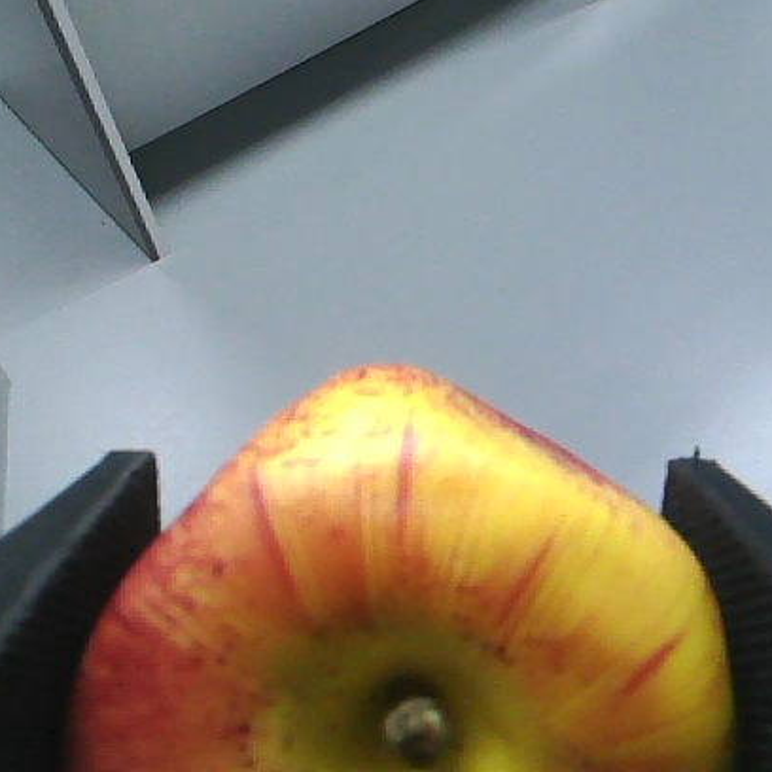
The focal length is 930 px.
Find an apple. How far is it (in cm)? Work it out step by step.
Pixel: (403, 587)
Opposite edges: (133, 568), (701, 568)
Apparent size = 701 - 133 = 568 px
Actual size ~ 5.7 cm
Depth = focal length * actual size / apparent size = 930 * 5.7 / 568 = 9.3 cm
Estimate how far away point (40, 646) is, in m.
0.080
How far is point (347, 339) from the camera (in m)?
1.524
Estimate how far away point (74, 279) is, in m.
1.682
